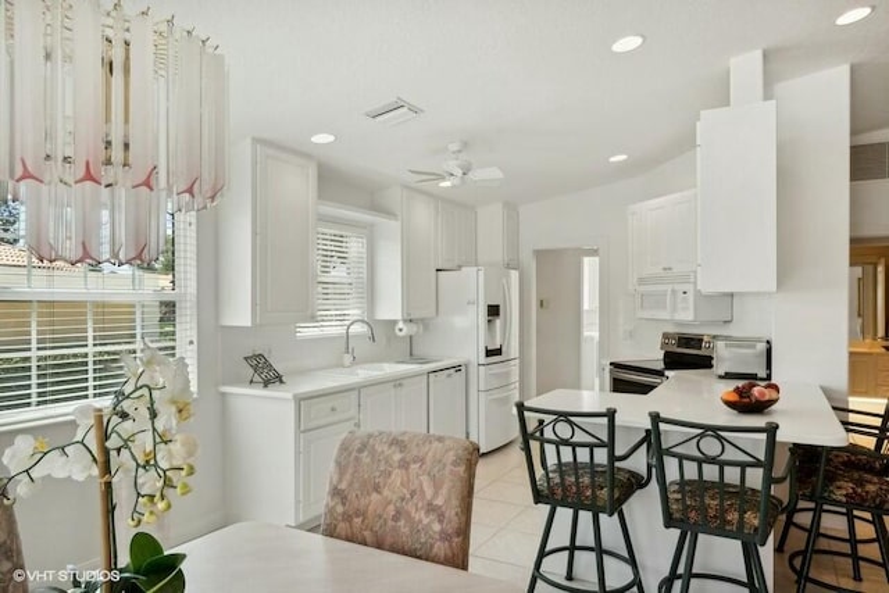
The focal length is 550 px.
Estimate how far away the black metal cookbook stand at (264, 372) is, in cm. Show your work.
Edge pixels: (259, 352), (266, 387)
True size ≈ 23.8 cm
Size in pixels = √((266 - 259)² + (387 - 352)²) = 36 px
Distance from the camera = focal length × true size / size in pixels = 550 × 23.8 / 36 = 363.6 cm
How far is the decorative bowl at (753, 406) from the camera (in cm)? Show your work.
Edge pixels: (721, 401), (777, 401)
True size ≈ 24.9 cm
Size in pixels = 777 - 721 = 56 px
Distance from the camera = focal length × true size / size in pixels = 550 × 24.9 / 56 = 244.6 cm
